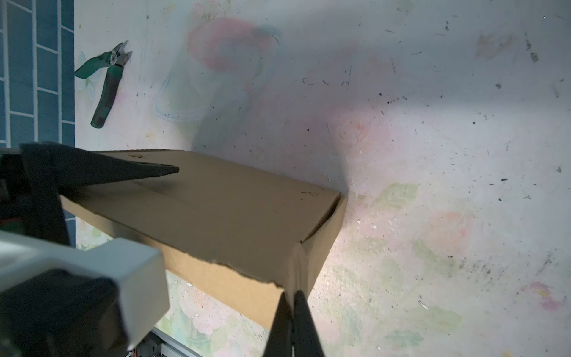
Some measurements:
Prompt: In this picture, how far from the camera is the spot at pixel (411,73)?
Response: 22.9 centimetres

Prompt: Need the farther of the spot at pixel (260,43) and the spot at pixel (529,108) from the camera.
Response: the spot at pixel (260,43)

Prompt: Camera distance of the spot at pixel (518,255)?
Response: 20.3 centimetres

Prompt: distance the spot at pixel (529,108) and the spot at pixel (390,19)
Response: 16.4 centimetres

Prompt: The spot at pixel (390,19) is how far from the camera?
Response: 23.4 centimetres

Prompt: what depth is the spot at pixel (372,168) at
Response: 25.0 centimetres

